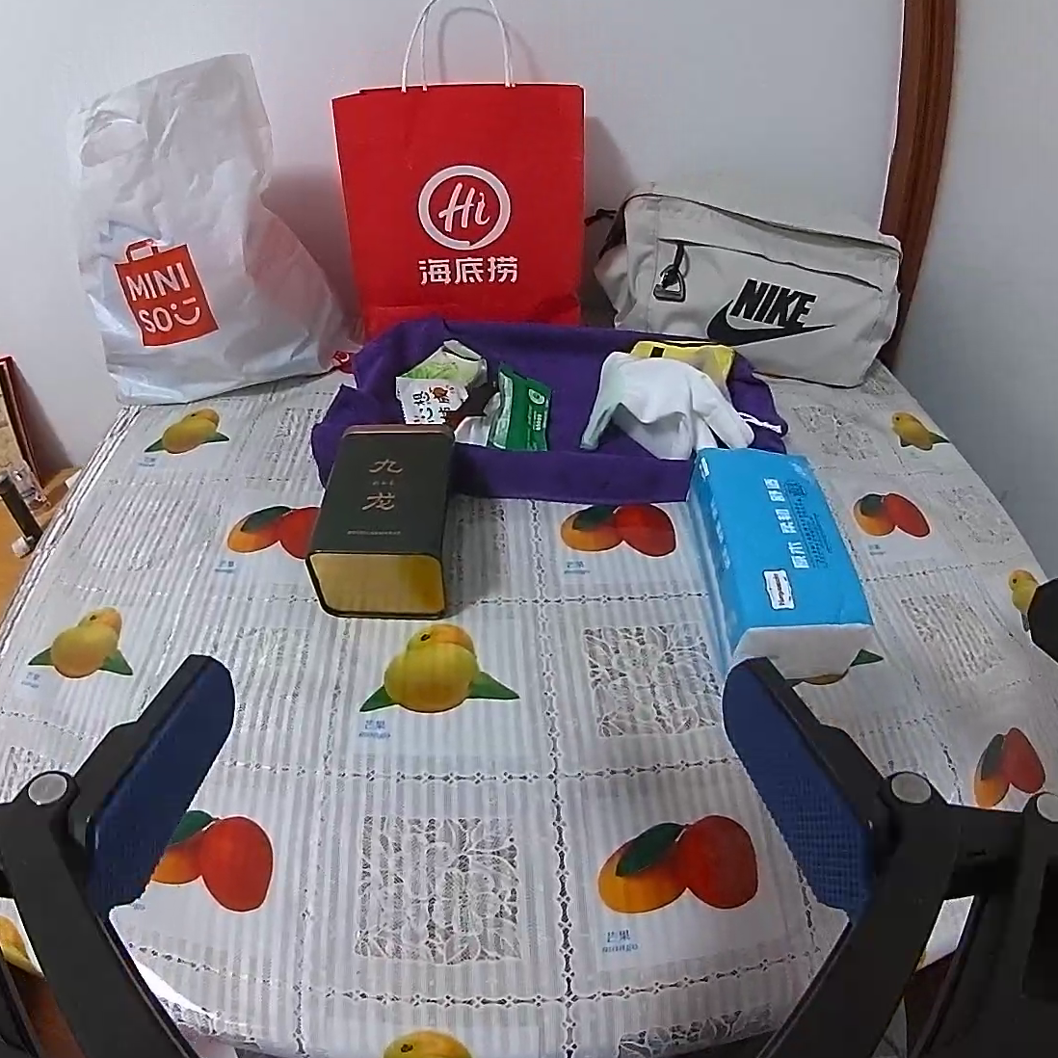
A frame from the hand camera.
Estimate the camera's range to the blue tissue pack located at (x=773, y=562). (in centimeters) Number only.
31.2

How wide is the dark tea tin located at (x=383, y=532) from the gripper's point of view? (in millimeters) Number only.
77

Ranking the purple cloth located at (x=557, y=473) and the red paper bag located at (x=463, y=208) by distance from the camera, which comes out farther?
red paper bag

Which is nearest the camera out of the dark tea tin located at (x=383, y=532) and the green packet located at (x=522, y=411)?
dark tea tin

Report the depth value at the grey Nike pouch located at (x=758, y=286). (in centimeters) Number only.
52.6

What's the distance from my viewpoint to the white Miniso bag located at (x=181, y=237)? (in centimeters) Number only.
41.6

